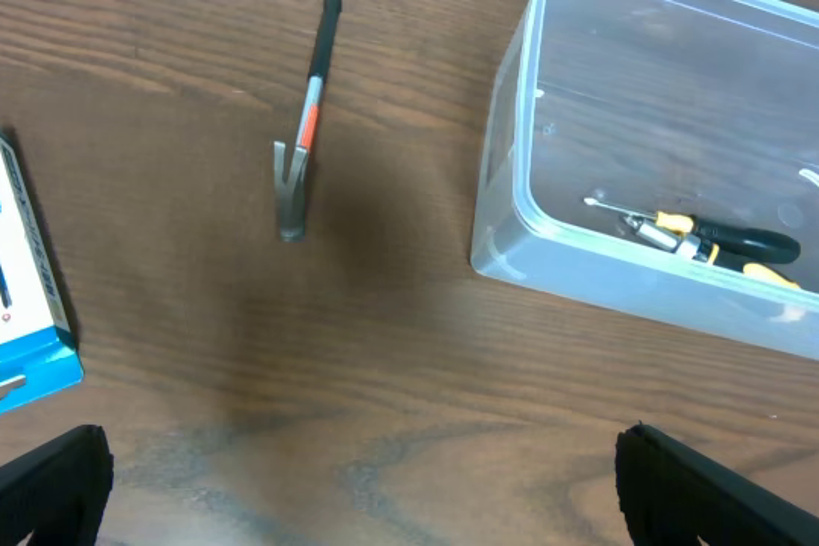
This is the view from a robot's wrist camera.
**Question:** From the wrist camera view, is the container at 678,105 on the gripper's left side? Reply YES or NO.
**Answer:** NO

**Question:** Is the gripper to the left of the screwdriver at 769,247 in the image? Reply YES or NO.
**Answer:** YES

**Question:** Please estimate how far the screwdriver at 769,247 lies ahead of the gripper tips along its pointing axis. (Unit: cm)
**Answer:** 23.0 cm

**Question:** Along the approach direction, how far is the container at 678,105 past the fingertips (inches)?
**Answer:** 12.7 in

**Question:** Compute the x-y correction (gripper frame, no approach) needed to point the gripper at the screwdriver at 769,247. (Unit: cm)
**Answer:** 26.0 cm right, 5.6 cm down

